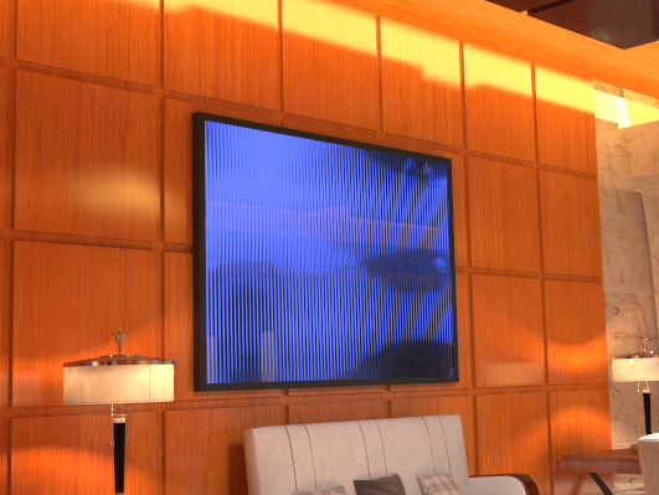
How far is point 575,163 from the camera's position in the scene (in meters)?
8.21

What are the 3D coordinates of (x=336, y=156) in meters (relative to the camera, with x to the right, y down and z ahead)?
(0.05, -0.53, 6.46)

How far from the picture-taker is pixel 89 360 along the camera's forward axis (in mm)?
4571

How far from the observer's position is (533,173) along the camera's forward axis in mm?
7834

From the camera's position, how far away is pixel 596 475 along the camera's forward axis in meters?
7.47

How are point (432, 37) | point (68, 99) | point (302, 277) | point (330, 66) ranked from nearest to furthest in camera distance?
1. point (68, 99)
2. point (302, 277)
3. point (330, 66)
4. point (432, 37)

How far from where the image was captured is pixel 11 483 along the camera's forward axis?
4.99m

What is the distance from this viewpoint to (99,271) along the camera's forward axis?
5396 millimetres

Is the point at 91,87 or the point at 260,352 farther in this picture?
the point at 260,352

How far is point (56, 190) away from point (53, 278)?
417 mm

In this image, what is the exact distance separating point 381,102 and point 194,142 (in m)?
1.50

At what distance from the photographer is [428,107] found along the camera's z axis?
23.4 feet

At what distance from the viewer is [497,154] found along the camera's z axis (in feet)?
24.8

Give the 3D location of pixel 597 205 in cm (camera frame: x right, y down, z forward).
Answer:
(207, -33, 835)

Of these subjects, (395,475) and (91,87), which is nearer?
(91,87)

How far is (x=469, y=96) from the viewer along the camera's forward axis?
7434mm

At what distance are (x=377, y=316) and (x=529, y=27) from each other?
110 inches

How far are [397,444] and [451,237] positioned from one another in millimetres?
1506

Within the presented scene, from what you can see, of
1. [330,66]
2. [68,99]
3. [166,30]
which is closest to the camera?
[68,99]

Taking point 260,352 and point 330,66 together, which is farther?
point 330,66

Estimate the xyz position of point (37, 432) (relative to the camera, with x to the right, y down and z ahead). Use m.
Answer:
(-1.31, 0.84, 5.10)

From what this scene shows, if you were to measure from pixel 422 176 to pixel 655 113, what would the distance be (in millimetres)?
3205

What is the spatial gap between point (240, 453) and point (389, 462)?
0.86m
